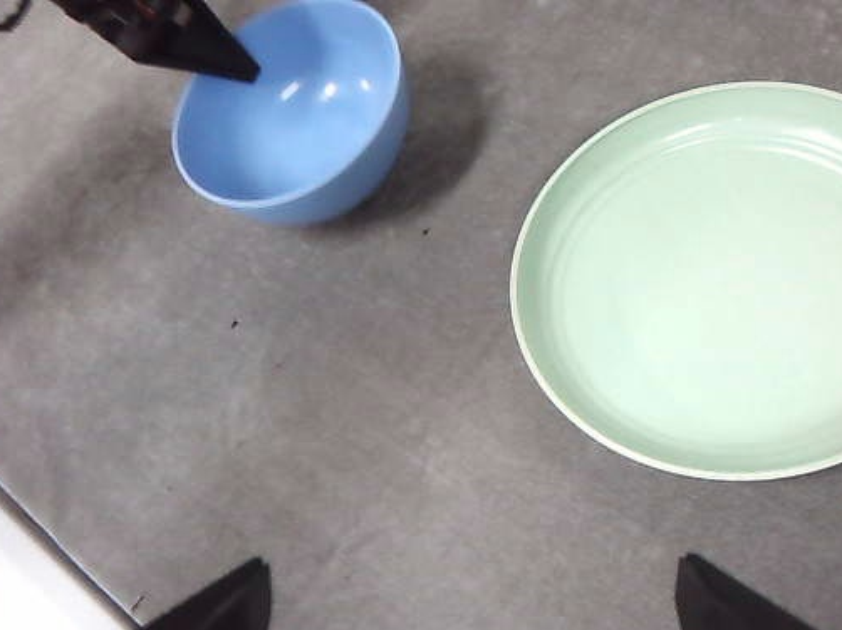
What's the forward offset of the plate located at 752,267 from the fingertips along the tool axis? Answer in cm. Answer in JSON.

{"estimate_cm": 25.0}

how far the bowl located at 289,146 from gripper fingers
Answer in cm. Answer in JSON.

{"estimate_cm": 39.7}

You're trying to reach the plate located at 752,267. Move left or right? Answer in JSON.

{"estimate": "right"}

